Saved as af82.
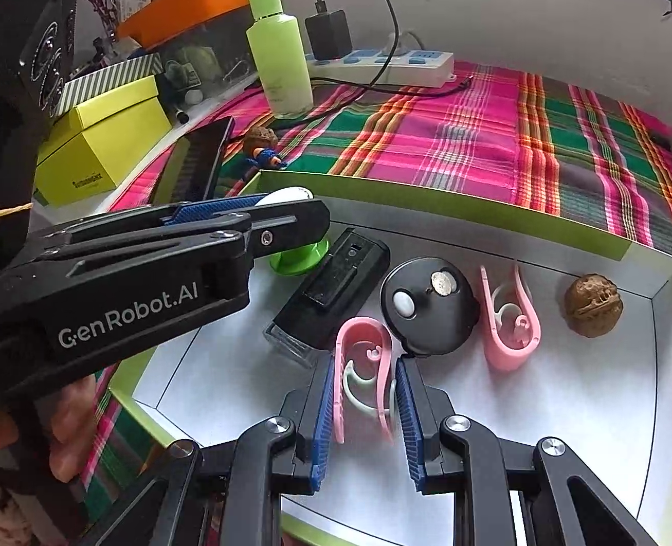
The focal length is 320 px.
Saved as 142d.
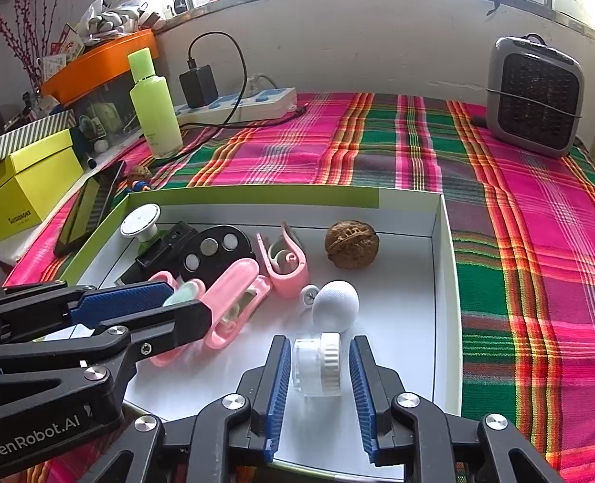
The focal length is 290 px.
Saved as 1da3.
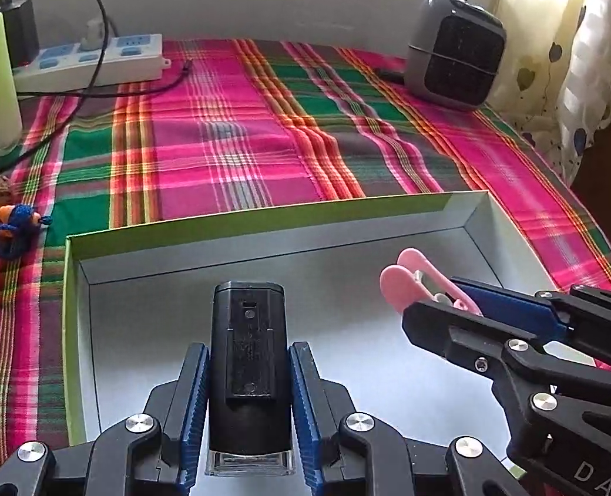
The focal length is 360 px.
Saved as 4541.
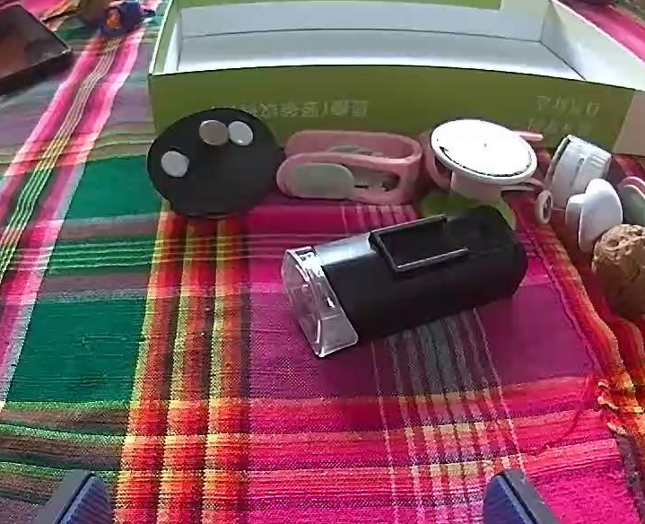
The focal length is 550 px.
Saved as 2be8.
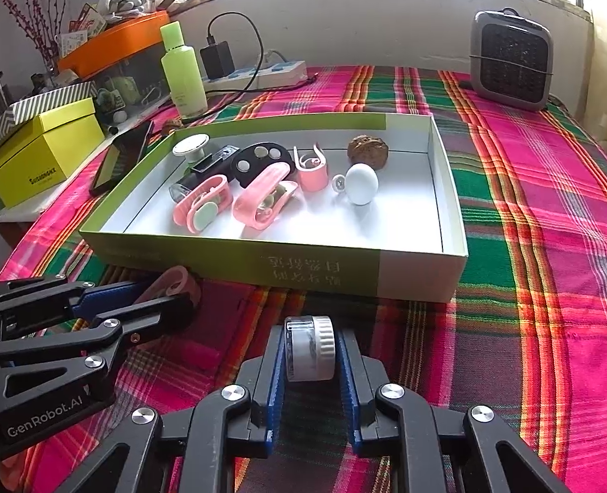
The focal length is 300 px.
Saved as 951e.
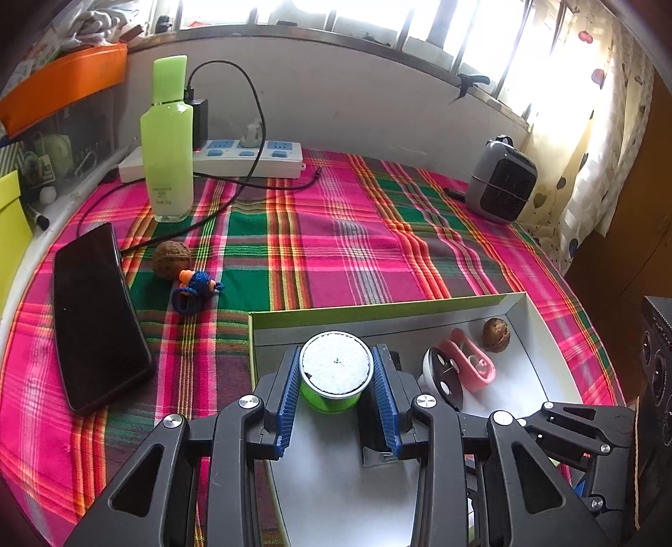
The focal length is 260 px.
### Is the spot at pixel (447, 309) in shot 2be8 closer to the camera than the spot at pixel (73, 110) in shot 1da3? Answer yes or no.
yes

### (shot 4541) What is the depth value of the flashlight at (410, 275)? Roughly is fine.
139mm

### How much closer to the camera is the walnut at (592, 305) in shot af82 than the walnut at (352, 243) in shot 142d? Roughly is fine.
55mm

